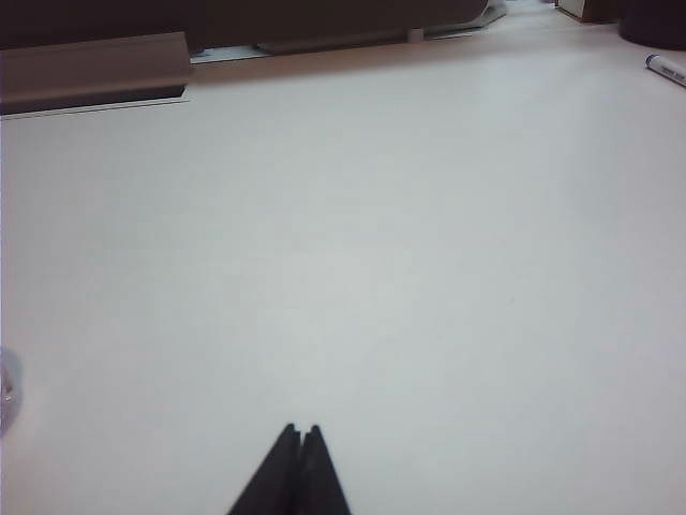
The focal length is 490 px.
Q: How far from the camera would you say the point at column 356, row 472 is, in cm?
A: Its depth is about 21.3 centimetres.
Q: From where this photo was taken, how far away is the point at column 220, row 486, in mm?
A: Roughly 213 millimetres from the viewpoint.
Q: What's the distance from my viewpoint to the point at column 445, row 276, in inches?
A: 12.2 inches.
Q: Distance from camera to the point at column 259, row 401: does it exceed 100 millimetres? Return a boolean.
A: true
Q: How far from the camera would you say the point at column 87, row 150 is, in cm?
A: Roughly 50.9 centimetres from the viewpoint.
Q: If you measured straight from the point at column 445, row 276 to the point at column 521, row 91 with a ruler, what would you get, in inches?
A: About 12.8 inches.
